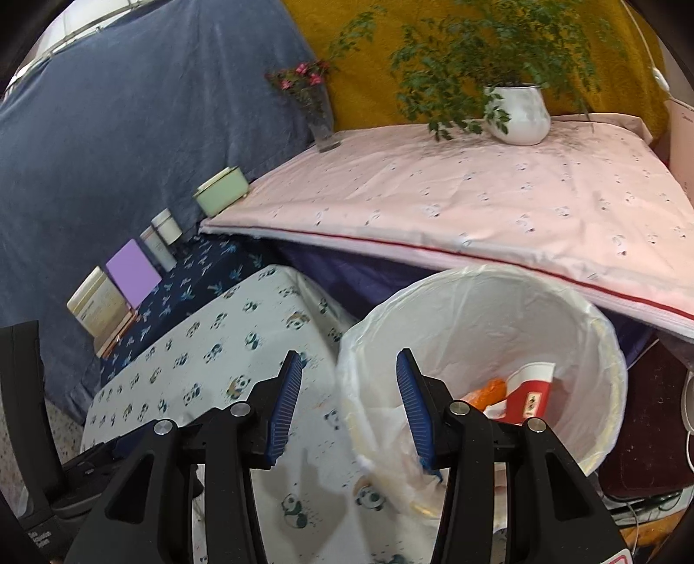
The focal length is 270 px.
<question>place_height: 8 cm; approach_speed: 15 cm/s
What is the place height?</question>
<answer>8 cm</answer>
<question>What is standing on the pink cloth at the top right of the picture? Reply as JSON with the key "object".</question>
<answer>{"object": "leafy plant in a white pot"}</answer>
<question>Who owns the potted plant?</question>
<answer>Can't tell from the photo.</answer>
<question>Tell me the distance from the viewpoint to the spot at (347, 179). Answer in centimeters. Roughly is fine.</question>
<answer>58cm</answer>
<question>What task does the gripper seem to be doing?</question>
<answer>It seems to be putting rubbish into a bin or taking it out.</answer>
